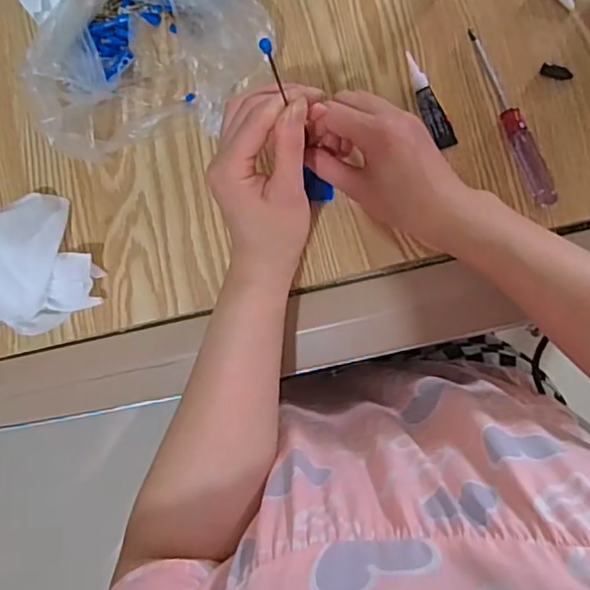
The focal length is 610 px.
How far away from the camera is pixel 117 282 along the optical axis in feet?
1.650

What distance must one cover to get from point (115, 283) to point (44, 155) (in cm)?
13.0

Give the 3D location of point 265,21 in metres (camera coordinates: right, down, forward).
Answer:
(-0.023, -0.209, 0.449)

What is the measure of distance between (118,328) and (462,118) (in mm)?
325

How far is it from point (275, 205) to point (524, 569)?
22.1cm

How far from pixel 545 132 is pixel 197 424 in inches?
13.34

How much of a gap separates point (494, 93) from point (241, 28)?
0.206 m

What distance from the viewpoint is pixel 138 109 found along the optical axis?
1.674 feet

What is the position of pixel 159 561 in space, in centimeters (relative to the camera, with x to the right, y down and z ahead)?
(-8.0, 15.6, 38.3)

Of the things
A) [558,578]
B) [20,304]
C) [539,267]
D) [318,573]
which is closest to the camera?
[558,578]

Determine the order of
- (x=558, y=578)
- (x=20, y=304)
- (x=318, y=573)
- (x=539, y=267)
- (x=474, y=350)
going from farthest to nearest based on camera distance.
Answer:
1. (x=474, y=350)
2. (x=20, y=304)
3. (x=539, y=267)
4. (x=318, y=573)
5. (x=558, y=578)

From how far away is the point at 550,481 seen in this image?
0.330 m

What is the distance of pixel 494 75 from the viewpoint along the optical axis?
0.472 metres

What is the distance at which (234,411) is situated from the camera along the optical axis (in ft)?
1.289

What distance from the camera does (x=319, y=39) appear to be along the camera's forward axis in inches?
19.38

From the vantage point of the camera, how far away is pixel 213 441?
1.285 feet

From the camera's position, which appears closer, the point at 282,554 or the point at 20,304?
the point at 282,554

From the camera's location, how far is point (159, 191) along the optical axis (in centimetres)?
50.2

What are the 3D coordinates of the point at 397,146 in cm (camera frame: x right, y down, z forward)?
(6.4, -9.4, 37.6)

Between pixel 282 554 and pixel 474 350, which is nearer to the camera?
pixel 282 554

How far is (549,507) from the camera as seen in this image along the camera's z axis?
1.018 feet

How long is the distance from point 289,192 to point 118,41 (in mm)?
258
